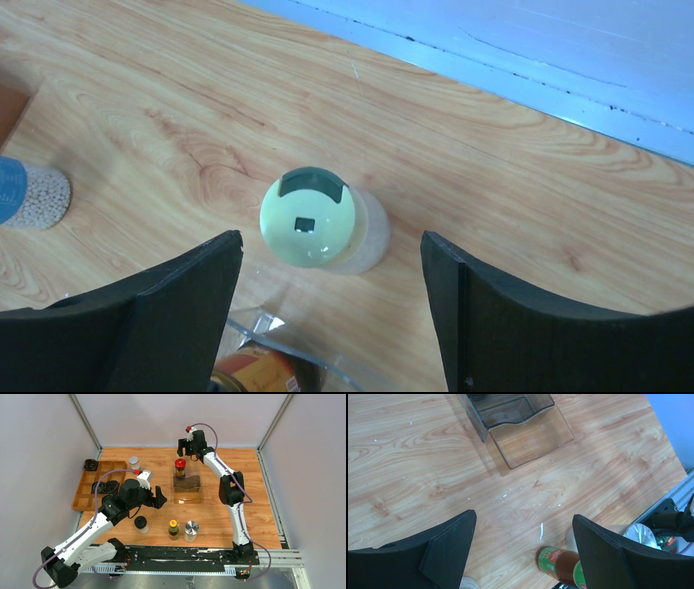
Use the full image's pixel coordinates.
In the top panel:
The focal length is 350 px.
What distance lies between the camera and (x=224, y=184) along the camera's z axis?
29.6 cm

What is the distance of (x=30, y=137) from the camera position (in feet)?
1.149

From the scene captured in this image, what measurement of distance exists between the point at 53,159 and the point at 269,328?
27.4 centimetres

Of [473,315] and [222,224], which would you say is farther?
[222,224]

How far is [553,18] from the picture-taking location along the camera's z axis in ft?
0.725

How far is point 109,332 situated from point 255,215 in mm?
220

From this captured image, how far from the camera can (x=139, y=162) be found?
12.51 inches

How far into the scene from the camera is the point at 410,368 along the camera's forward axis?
0.241 m

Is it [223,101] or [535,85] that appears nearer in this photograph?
[535,85]

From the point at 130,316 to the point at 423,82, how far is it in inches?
10.06

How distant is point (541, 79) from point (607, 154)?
0.241ft

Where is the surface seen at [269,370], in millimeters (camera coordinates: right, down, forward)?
(-44, 102, 203)

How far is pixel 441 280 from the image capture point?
0.389ft

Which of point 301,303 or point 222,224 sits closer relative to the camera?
point 301,303

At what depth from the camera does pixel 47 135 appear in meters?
0.346

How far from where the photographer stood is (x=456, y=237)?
0.821 ft

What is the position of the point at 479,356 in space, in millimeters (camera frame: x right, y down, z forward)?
(34, 41, 88)
